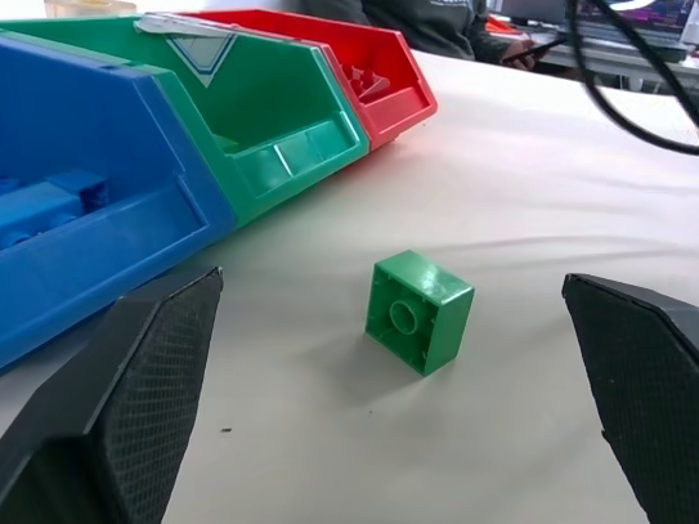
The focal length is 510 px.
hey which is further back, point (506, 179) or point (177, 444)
point (506, 179)

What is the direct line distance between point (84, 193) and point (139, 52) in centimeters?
16cm

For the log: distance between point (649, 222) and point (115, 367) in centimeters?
32cm

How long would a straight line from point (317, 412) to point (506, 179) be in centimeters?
24cm

